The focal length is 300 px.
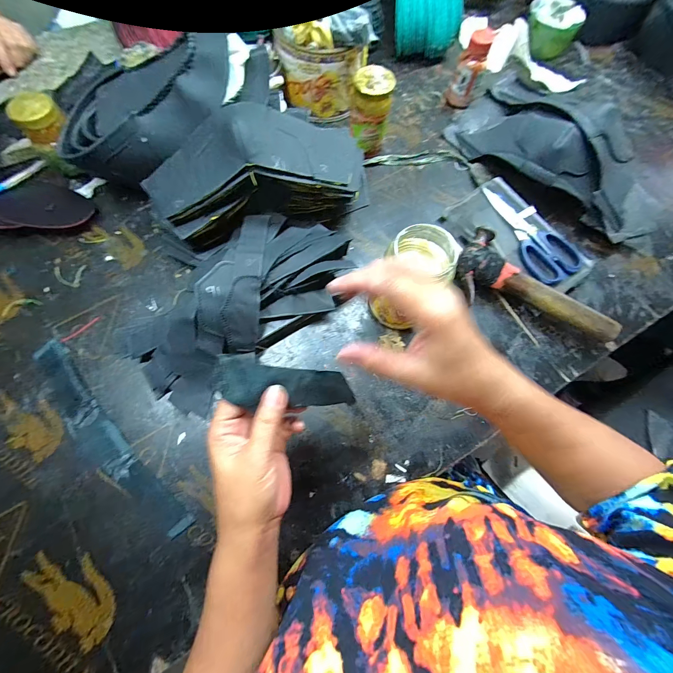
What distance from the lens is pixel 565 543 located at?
0.20 m

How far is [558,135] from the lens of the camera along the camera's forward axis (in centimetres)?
44.4

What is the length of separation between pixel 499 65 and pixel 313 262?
24.30 inches

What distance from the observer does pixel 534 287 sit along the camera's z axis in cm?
41.4

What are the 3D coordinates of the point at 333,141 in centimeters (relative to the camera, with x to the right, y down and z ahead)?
(-0.4, -26.5, 41.3)

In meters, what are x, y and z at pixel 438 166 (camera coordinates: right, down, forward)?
(0.174, -0.289, 0.518)

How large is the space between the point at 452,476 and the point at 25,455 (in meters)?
0.54

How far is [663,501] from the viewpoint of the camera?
238 mm

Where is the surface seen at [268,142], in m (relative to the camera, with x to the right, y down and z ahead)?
(-0.080, -0.226, 0.356)

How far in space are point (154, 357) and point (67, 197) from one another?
0.32 metres

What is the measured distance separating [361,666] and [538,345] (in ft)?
1.32

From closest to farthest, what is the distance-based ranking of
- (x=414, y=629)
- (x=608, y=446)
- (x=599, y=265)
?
(x=414, y=629)
(x=608, y=446)
(x=599, y=265)

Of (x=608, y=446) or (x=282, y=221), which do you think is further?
(x=282, y=221)

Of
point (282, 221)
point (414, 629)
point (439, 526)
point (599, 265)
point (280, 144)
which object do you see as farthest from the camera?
point (599, 265)

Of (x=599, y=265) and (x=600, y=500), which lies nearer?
(x=600, y=500)

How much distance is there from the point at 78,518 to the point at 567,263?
0.70 meters

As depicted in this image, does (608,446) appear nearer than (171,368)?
Yes

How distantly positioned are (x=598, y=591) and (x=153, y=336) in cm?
44.8

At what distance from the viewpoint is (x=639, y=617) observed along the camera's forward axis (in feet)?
0.51

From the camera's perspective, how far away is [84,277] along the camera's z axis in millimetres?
435

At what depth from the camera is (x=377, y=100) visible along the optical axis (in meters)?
0.43

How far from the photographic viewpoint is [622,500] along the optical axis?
0.815 ft

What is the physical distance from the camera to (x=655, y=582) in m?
0.17
